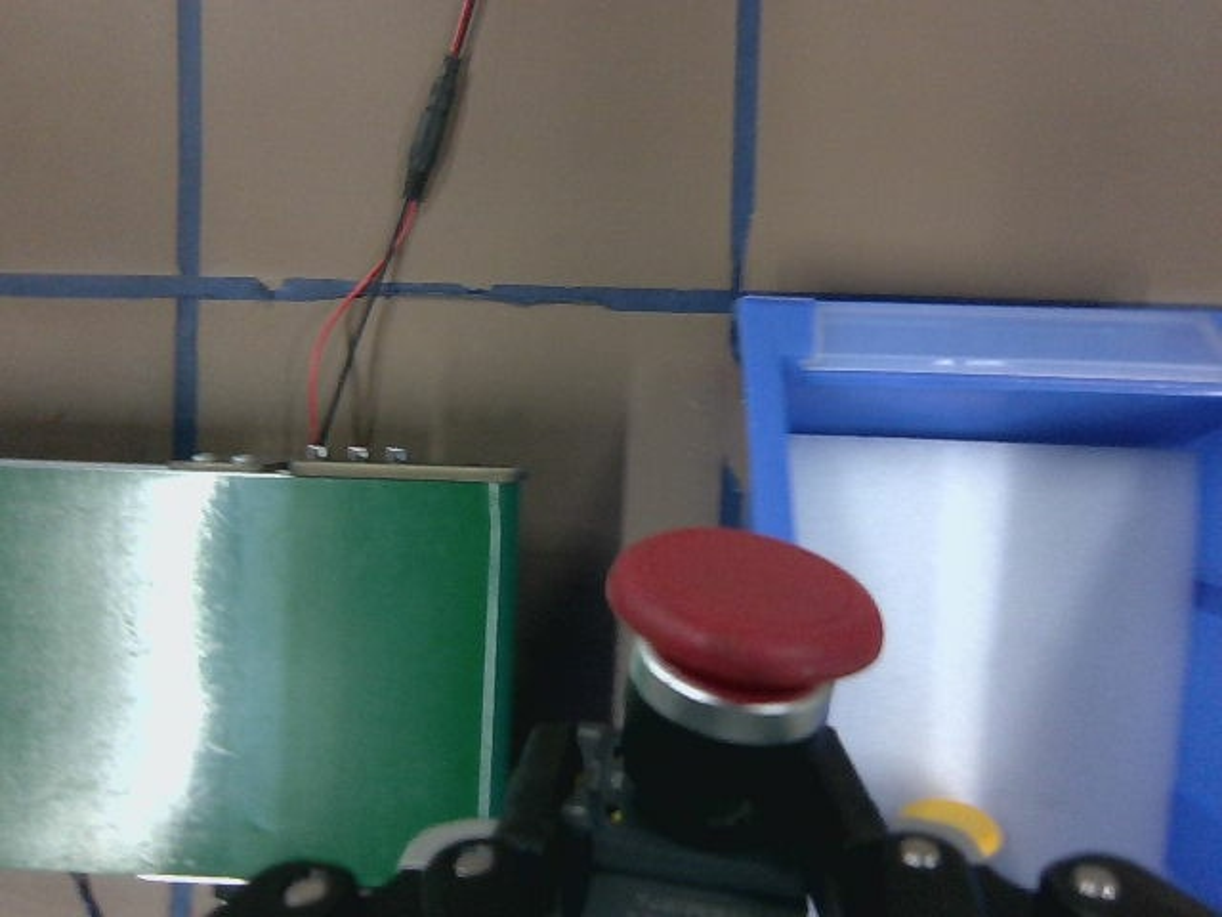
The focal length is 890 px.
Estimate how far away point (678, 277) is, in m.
0.377
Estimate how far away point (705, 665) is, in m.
0.128
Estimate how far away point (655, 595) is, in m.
0.136
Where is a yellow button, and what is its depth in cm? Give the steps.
Location: (965, 820)
Edges: (917, 801), (1001, 843)
Size in the image = √((1001 - 917)² + (843 - 801)²) = 94 px
Real size ≈ 3.6 cm
Depth = focal length · real size / size in the image = 890 · 3.6 / 94 = 34.1 cm
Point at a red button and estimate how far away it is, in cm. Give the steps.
Location: (753, 616)
Edges: (623, 553), (857, 670)
Size in the image = √((857 - 623)² + (670 - 553)²) = 262 px
Real size ≈ 4.1 cm
Depth = focal length · real size / size in the image = 890 · 4.1 / 262 = 13.9 cm
